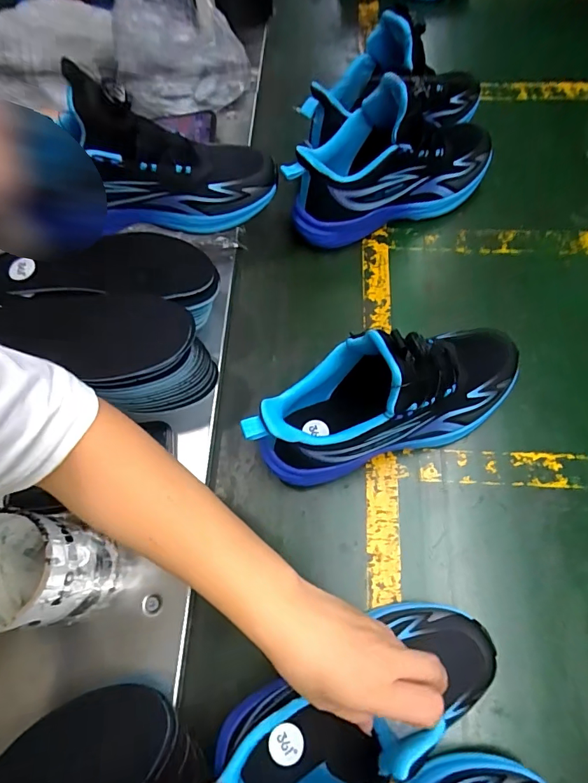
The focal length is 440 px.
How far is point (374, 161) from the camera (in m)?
0.490
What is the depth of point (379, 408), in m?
0.362
